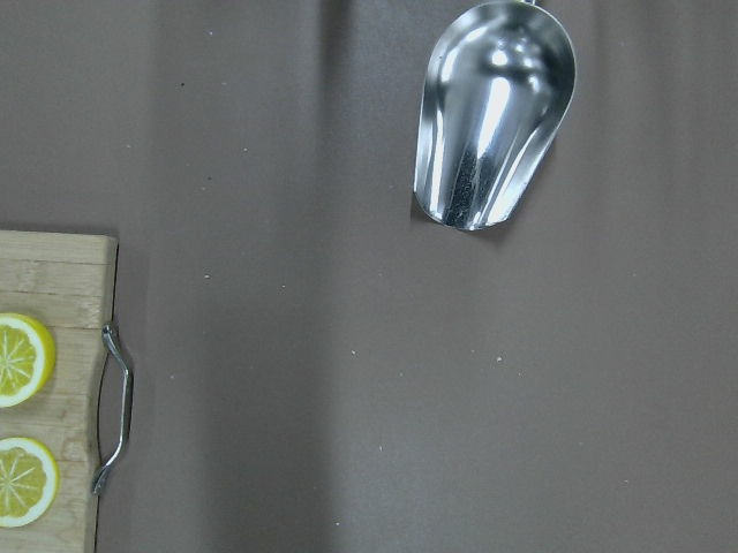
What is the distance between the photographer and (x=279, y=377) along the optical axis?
37.8 cm

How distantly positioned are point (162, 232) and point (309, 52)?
17.0 centimetres

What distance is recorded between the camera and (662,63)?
0.385m

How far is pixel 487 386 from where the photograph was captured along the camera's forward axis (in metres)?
0.375

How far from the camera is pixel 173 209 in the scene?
1.266ft

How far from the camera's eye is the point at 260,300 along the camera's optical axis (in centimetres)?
38.1

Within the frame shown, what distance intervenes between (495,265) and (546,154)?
3.46 inches

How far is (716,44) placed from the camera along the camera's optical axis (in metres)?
0.385

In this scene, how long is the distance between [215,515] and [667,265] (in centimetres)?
36.4

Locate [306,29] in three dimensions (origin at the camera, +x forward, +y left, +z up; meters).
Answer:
(0.392, 0.047, 0.181)

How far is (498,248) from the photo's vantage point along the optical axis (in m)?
0.380

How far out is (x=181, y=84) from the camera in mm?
391

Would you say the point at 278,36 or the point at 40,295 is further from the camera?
the point at 278,36

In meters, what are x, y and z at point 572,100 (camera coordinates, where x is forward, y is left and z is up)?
(0.384, -0.146, 0.126)

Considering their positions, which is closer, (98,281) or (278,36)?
(98,281)

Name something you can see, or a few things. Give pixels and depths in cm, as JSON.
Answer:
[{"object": "metal scoop", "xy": [495, 110], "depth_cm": 35.8}]

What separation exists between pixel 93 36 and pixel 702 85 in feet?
1.467
